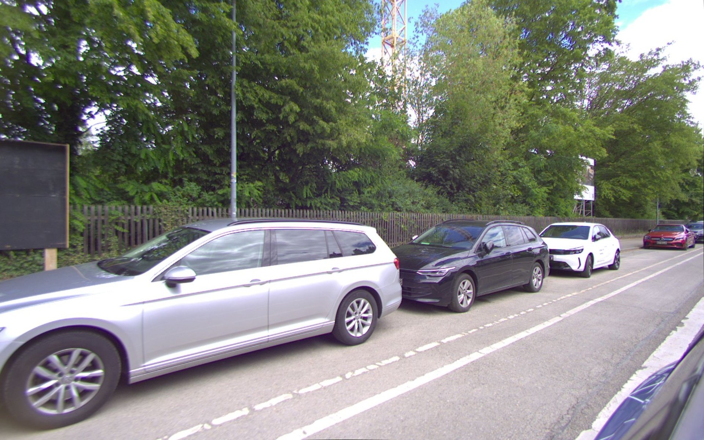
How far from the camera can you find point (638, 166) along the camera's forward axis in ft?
89.5

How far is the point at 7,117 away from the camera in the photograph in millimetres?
6116

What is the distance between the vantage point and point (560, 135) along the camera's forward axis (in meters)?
21.7

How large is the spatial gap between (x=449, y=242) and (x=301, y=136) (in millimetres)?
4380

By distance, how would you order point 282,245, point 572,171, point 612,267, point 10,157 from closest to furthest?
point 282,245, point 10,157, point 612,267, point 572,171

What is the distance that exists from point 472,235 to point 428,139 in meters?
7.96

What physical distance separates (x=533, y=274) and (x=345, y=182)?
5472 mm

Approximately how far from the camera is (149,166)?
25.3ft

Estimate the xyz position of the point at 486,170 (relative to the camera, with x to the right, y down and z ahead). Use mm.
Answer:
(7256, -2267, 18935)

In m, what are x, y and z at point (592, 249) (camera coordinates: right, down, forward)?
(6.54, 0.87, 9.72)

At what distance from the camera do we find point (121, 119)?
7680 millimetres

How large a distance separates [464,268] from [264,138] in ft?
18.1

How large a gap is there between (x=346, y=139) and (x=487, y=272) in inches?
167

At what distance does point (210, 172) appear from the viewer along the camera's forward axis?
967 cm

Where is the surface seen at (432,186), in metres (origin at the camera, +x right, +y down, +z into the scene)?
(3.43, -1.16, 14.64)

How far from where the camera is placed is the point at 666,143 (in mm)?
26807

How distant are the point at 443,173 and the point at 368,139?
627cm

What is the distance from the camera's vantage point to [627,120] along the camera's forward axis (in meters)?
26.6

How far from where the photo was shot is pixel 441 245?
6.46 meters

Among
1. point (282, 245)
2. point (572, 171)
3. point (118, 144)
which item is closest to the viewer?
point (282, 245)

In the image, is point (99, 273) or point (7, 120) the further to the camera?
point (7, 120)

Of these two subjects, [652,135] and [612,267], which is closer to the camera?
[612,267]
